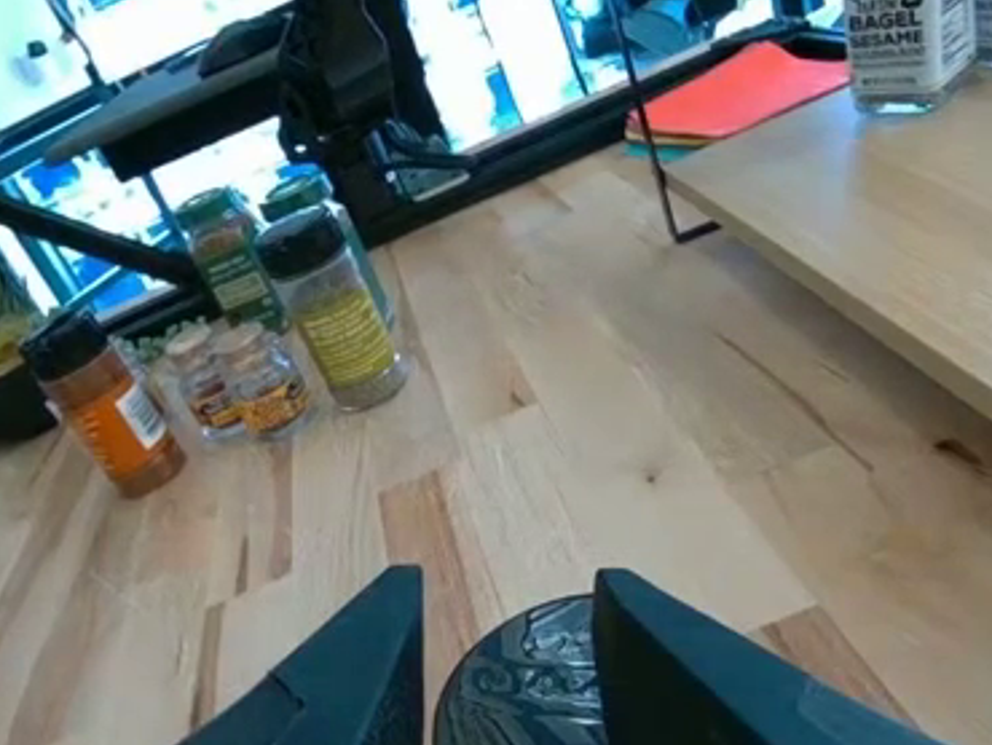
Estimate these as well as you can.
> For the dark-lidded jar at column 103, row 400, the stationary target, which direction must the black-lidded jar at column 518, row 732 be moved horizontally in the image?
left
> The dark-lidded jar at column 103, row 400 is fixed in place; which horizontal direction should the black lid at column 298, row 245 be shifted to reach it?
left
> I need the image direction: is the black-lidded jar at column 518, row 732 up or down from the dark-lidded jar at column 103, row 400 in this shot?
down
